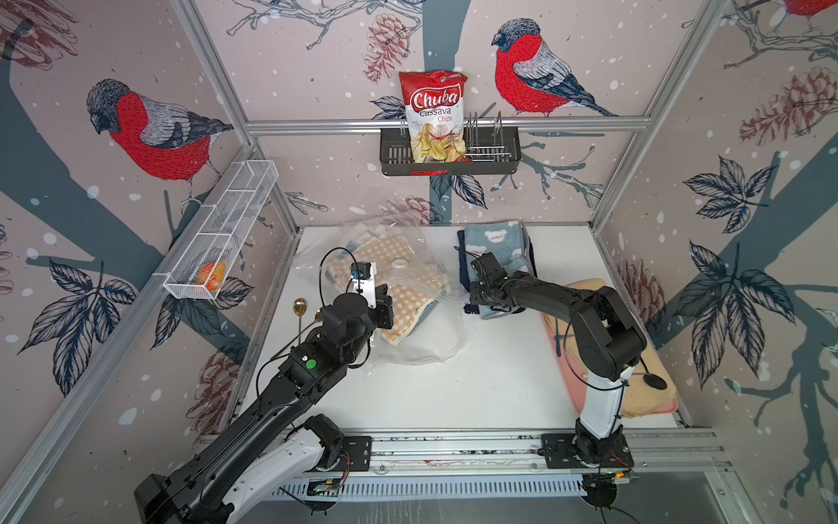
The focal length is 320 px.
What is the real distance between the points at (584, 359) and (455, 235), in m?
0.722
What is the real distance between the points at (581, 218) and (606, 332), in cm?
86.2
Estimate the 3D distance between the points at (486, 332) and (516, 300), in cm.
27.5
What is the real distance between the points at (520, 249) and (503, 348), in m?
0.338
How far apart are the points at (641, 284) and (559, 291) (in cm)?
60.8
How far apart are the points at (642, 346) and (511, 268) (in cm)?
47.4
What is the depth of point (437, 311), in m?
0.991
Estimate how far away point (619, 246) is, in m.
1.136
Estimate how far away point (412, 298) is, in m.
0.932
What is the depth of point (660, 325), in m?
0.947
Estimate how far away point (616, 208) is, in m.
1.169
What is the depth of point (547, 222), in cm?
128.1
